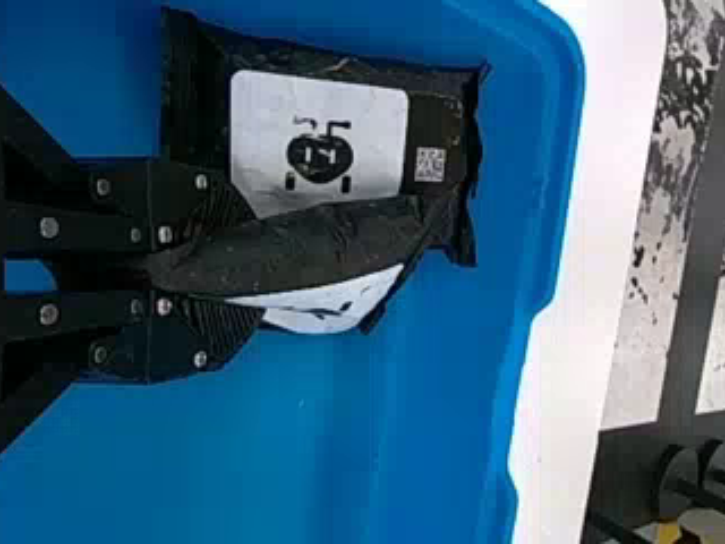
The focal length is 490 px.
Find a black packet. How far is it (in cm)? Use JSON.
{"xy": [216, 57], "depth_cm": 17.5}
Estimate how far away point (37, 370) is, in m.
0.113
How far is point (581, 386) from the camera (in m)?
0.362
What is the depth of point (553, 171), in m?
0.210
